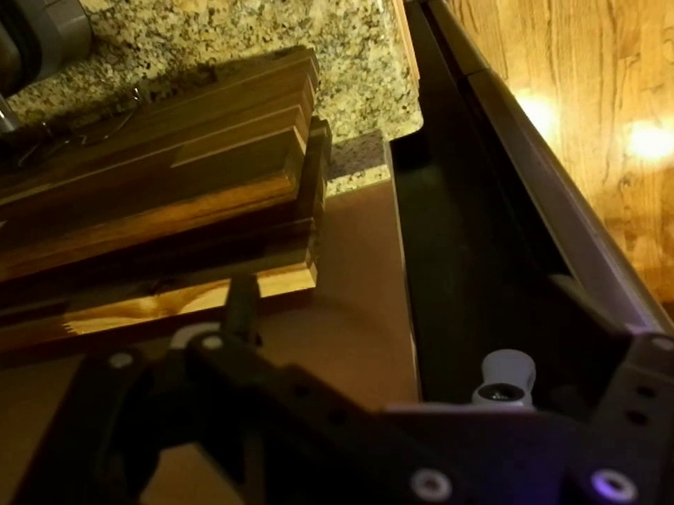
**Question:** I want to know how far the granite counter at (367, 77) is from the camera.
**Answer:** That's 61.1 centimeters.

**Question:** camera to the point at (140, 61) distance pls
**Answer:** It's about 59.8 centimeters away.

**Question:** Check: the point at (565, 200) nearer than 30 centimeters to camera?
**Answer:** no

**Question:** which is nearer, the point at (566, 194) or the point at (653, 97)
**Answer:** That's the point at (566, 194).

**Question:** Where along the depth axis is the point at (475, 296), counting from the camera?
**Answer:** Estimated at 45.9 centimeters.

